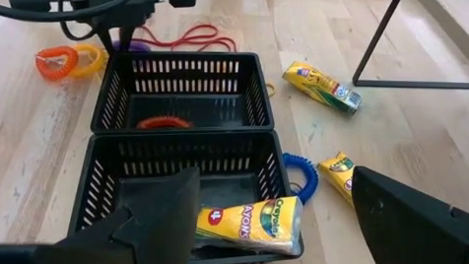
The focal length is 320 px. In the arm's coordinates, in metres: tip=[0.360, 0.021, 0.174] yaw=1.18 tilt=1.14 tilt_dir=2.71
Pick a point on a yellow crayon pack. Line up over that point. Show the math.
Yellow crayon pack: at (252, 225)
Spot straight below the gripper: below the image
Error right in the image ≈ 0.004 m
Error up in the image ≈ 0.040 m
Image right, in the arm's axes = (cos(yaw), sin(yaw)) = (cos(1.18), sin(1.18)) = (0.381, 0.925)
Image up, in the arm's axes = (-sin(yaw), cos(yaw)) = (-0.925, 0.381)
Move = error right × image right + error up × image up = 0.004 × (0.381, 0.925) + 0.040 × (-0.925, 0.381) = (-0.035, 0.019) m
Goal = tip + move = (0.360, 0.021) + (-0.035, 0.019) = (0.325, 0.040) m
Distance to move = √((-0.035)² + 0.019²) = 0.040 m
Already lined up (within 0.02 m)? 0.040 ≥ 0.02, so no
